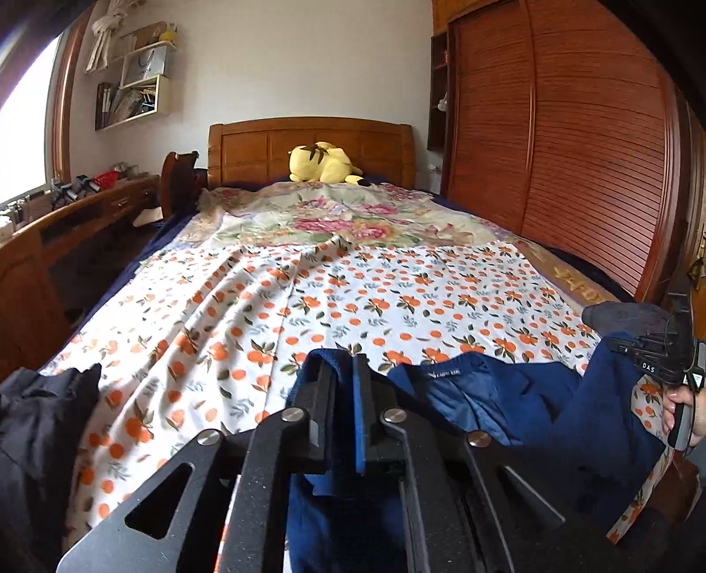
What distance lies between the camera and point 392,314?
48.9 cm

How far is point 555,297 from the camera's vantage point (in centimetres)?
55.2

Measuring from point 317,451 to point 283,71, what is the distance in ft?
6.774

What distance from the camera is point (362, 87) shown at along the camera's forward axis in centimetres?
150.9

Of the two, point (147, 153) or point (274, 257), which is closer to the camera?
point (274, 257)

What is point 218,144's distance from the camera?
4.718ft

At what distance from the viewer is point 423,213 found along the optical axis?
1.163 m

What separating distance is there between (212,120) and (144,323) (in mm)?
1682

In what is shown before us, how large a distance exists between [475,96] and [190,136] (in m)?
1.837

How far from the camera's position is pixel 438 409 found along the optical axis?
289 millimetres

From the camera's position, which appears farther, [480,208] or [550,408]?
[480,208]

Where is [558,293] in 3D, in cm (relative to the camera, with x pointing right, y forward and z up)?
(56.5, 56.7, 0.8)

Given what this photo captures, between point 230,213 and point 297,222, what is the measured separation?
36.2cm

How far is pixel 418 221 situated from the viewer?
42.59 inches

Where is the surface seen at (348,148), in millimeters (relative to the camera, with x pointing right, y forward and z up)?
(7, 1641, 995)

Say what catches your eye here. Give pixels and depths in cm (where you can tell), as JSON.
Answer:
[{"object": "bed", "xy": [397, 308], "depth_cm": 50.9}, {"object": "yellow plush toy", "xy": [324, 162], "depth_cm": 145.7}, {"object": "black clothes", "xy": [39, 423]}, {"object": "headboard", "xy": [257, 152], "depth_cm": 151.7}]

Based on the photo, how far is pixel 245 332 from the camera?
41.9 cm

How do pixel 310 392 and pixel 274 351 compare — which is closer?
pixel 310 392
